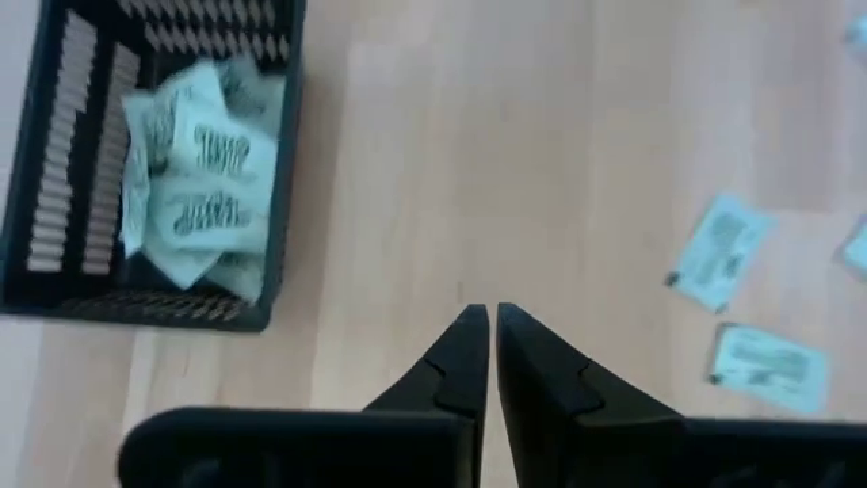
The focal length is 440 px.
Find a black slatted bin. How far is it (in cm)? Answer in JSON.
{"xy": [113, 42], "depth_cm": 21.7}
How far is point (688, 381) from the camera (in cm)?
23.3
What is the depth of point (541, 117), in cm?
24.5
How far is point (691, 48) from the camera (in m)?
0.252
